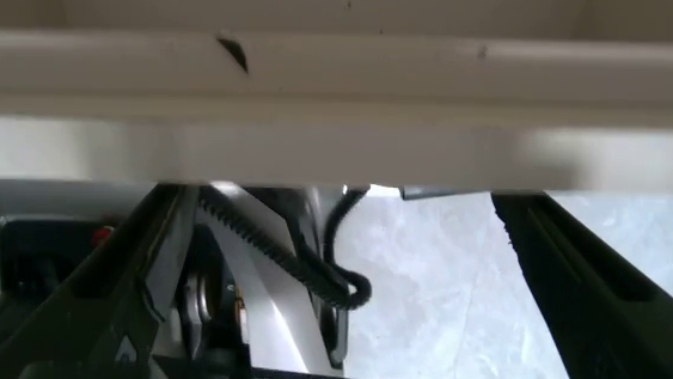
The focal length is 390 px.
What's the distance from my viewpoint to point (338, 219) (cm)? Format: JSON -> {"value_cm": 72.8}
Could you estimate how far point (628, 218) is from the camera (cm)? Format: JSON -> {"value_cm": 73.3}
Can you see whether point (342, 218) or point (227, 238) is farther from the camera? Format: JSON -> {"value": "point (342, 218)"}
